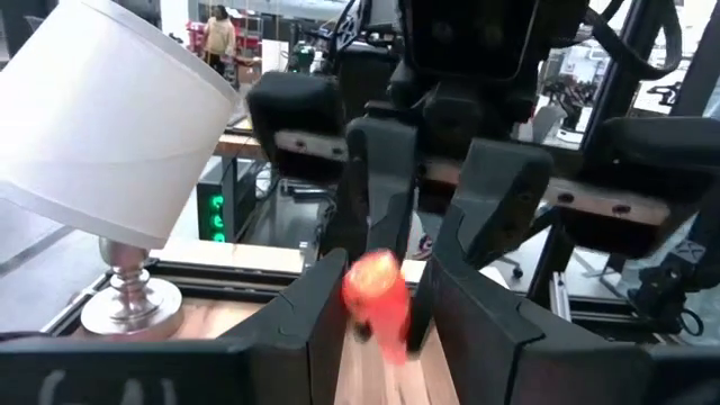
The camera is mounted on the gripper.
How far apart are the fingertips and the orange marker? In cm, please.
about 2.9 centimeters

